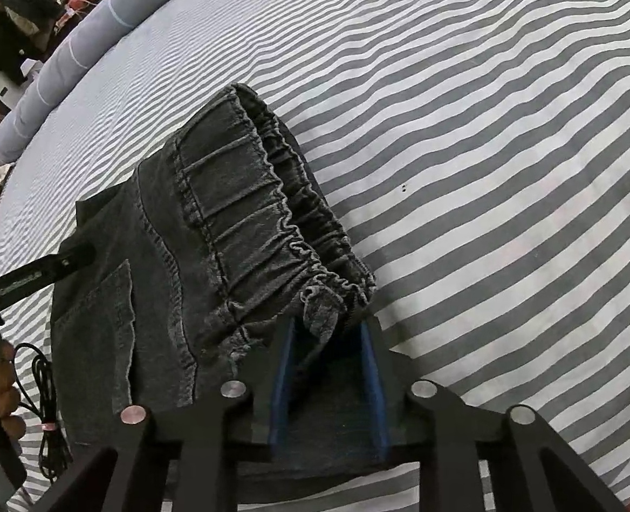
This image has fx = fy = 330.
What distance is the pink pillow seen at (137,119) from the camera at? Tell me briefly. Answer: There isn't a pink pillow in this view.
In this picture, how far from the camera is the surface at (213,178)? Use a full sentence. Answer: The camera sees the surface at (213,178) at a depth of 15.2 cm.
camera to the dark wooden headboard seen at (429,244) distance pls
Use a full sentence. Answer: The camera can't see the dark wooden headboard from here.
If I drew a straight line from the surface at (588,339) to the gathered elastic waistband seen at (269,210), how long would it be? Use a full sentence. Answer: Taking depth into account, the surface at (588,339) and the gathered elastic waistband seen at (269,210) are 15.0 cm apart.
Compute the depth of the back pocket in camera coordinates. Use a full sentence. Answer: The image puts the back pocket at a depth of 18.2 cm.
Depth estimate for the surface at (464,171), please. Use a full sentence. Answer: From the lens, the surface at (464,171) is about 14.9 cm away.
